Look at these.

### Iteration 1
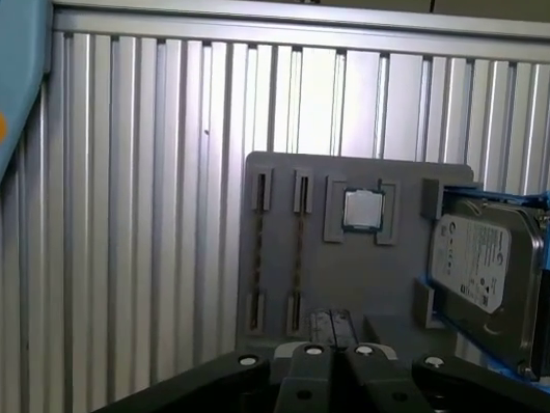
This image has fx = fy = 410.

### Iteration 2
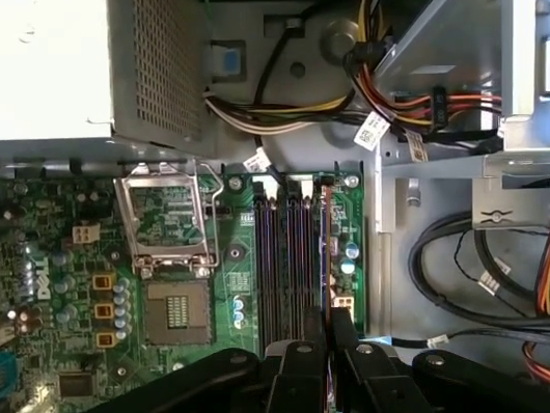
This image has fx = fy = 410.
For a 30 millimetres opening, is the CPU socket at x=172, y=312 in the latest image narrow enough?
nope
